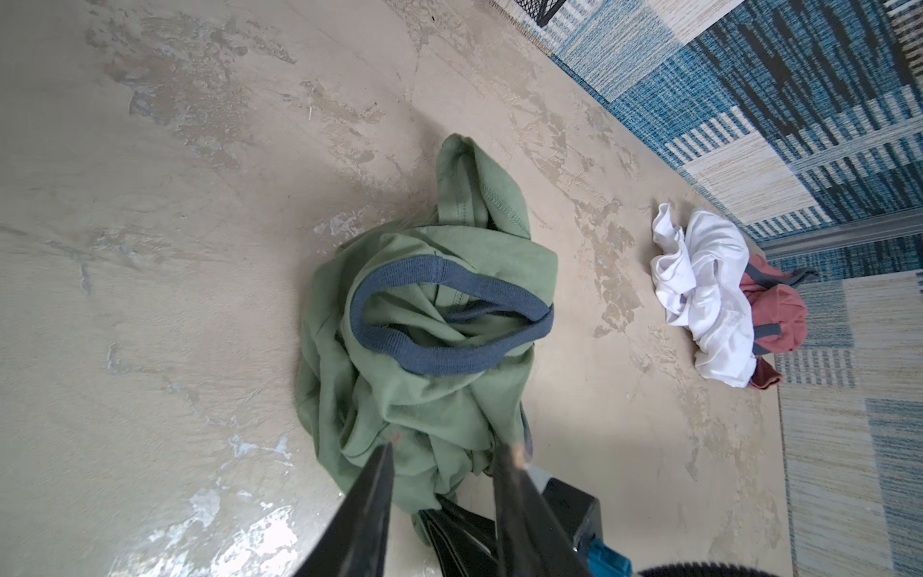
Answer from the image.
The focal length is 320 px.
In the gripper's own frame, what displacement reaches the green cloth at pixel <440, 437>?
left by 0.001 metres / down by 0.089 metres / forward by 0.081 metres
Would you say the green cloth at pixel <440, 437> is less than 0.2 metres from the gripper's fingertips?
yep
